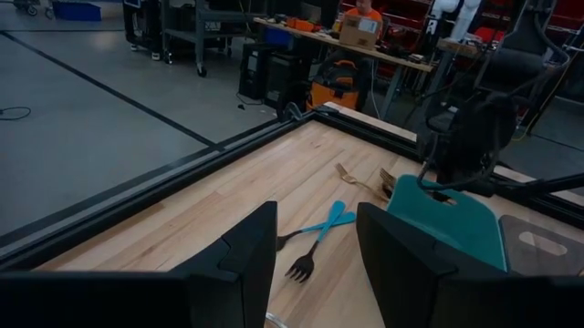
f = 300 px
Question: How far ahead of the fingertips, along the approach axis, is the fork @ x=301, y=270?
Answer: approx. 0.214 meters

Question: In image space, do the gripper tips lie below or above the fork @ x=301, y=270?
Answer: above

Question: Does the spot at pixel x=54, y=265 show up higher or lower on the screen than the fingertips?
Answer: lower

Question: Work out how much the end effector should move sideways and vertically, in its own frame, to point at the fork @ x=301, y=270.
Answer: left 0.001 meters / down 0.198 meters

